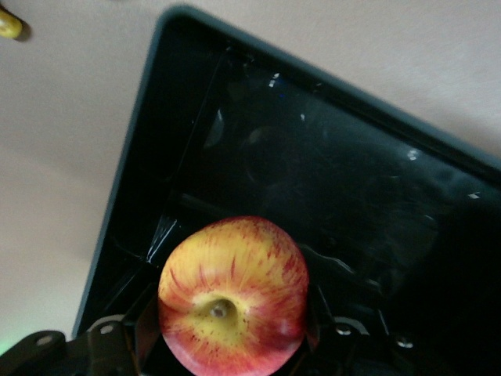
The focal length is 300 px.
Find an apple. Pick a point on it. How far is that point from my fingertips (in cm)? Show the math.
Where the fingertips would meet: at (233, 306), depth ≈ 16.4 cm
Apple: at (236, 280), depth ≈ 12.0 cm
Forward = object depth - fingertip depth = 12.0 - 16.4 = -4.4 cm
Right of the fingertips ≈ 0.4 cm
Down from the fingertips ≈ -2.7 cm
Straight-line distance = sqrt(forward^2 + right^2 + down^2) = sqrt((-4.4)^2 + 0.4^2 + (-2.7)^2) = 5.2 cm
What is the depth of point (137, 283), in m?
0.284
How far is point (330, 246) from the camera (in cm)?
27.4
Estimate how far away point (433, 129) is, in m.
0.131
